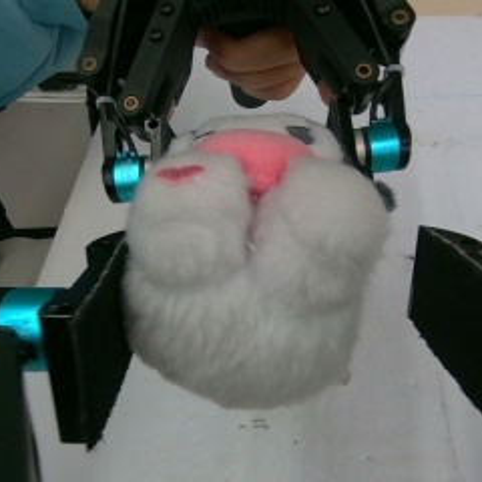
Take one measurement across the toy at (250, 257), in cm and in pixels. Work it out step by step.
Real span ≈ 4.2 cm
Edges: (127, 224), (363, 289)
Span in pixels = √((363 - 127)² + (289 - 224)²) = 245 px
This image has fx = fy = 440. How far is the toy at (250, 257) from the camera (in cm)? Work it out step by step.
Depth = focal length · real span / span in pixels = 440 · 4.2 / 245 = 7.5 cm
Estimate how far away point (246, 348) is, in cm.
7.2
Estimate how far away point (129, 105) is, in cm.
14.1
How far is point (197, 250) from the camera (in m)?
0.069
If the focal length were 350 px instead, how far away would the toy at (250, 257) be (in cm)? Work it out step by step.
Depth = focal length · real span / span in pixels = 350 · 4.2 / 245 = 6.0 cm
